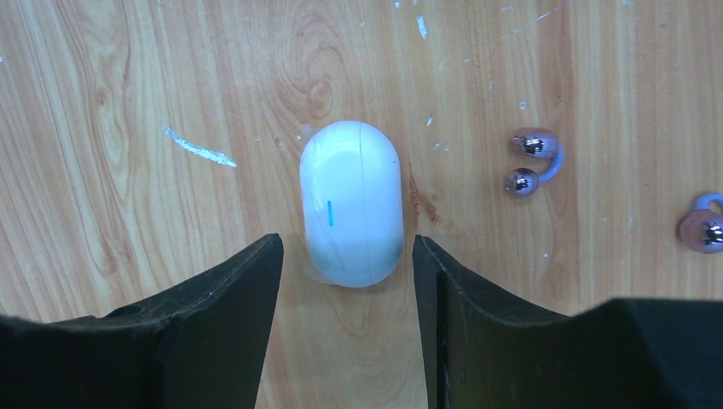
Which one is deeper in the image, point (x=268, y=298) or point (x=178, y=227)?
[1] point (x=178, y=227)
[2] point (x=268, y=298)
1
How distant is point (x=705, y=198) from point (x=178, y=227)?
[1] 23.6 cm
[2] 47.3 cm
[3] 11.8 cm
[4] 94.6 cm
1
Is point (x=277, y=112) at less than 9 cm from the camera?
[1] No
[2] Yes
1
